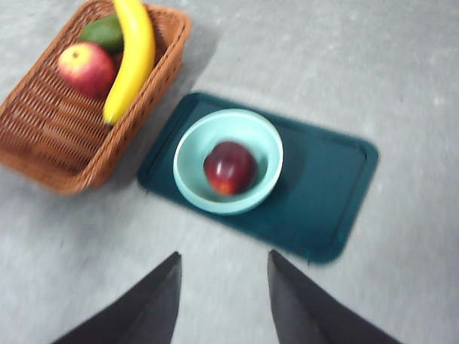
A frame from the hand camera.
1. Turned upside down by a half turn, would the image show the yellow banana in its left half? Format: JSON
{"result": "no"}
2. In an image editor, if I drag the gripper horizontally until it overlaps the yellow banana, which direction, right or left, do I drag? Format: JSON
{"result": "left"}
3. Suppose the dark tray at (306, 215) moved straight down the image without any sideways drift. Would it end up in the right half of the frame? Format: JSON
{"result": "yes"}
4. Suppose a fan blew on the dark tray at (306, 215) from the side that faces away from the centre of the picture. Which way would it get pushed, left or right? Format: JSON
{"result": "left"}
